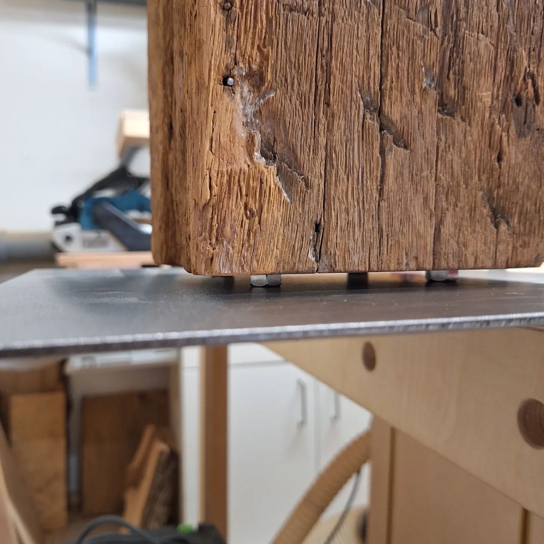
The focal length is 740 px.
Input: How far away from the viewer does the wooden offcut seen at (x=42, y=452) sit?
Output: The depth of the wooden offcut seen at (x=42, y=452) is 2.73 metres.
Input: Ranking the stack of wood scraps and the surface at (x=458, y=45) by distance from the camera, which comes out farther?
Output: Comparing the stack of wood scraps with the surface at (x=458, y=45), the object at greater depth is the stack of wood scraps.
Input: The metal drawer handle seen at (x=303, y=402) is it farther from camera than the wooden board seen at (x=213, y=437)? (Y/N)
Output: Y
